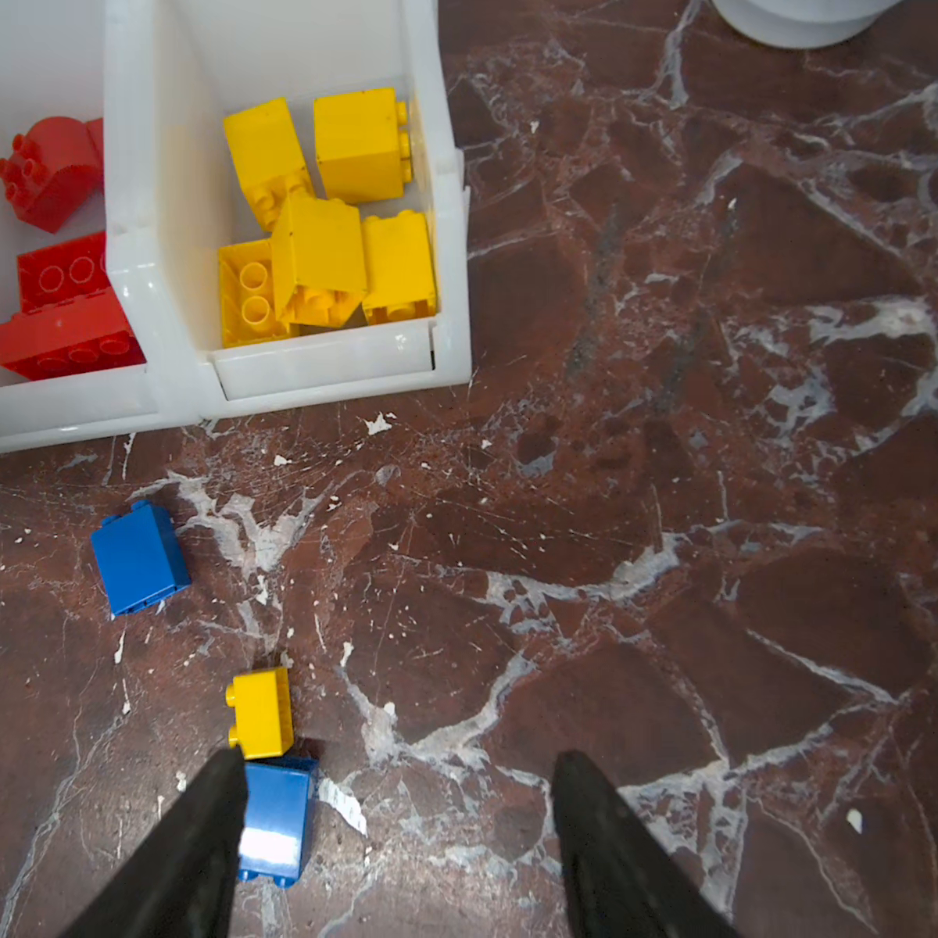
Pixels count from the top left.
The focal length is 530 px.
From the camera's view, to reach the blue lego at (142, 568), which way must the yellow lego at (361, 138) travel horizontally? left
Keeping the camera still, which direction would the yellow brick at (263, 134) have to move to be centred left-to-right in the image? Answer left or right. right
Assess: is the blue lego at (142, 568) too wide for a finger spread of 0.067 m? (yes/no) No.
